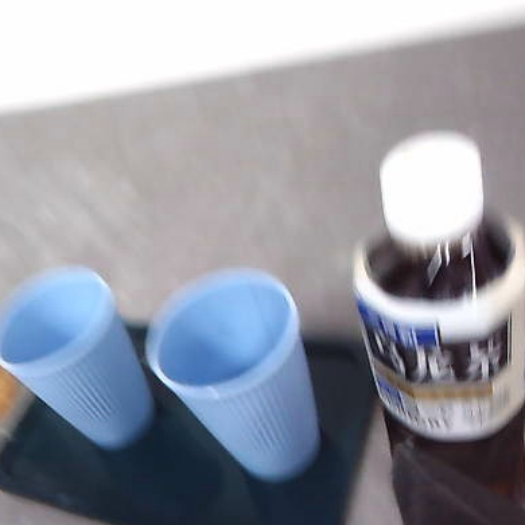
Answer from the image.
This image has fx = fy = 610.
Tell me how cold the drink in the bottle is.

I can't tell the drink's temperature from a photo.

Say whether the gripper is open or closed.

No gripper can be clearly made out in this photo, so I can't tell whether it is open or closed.

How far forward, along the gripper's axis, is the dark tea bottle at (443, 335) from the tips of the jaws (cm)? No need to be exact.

Looks like 9 centimetres.

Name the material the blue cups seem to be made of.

They seem to be made of plastic.

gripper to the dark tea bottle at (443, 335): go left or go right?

Easy: right.

